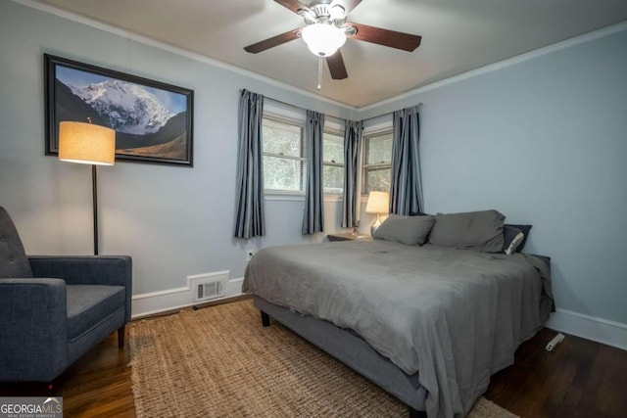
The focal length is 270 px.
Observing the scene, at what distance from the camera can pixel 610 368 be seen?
5.96ft

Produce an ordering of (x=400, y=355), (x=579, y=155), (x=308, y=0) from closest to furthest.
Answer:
(x=400, y=355)
(x=308, y=0)
(x=579, y=155)

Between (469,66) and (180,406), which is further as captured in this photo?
(469,66)

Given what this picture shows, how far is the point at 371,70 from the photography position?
303 centimetres

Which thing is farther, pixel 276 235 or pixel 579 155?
pixel 276 235

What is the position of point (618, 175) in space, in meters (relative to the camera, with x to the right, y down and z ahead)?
(2.40, -0.26, 2.12)

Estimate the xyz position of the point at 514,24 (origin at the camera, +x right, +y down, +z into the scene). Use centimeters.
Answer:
(161, -148, 216)

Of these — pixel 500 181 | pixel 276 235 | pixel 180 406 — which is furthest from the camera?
pixel 276 235

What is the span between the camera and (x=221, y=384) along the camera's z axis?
5.16 ft

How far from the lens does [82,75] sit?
2.21 metres

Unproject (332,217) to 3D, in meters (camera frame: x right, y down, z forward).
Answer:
(0.29, 0.14, 4.14)

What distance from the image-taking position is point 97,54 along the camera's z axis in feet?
7.52

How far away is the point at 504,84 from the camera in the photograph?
2.75 m

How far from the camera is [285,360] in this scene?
5.98 ft

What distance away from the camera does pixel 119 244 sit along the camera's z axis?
2.41m

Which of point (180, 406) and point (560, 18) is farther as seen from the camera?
point (560, 18)

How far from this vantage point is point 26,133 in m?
2.05

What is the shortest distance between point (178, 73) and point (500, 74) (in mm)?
3259

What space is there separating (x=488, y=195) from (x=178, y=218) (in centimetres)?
322

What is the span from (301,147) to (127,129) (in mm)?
1997

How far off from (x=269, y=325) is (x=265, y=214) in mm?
1417

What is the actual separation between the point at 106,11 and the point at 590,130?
13.3 ft

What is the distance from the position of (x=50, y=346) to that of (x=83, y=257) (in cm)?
78
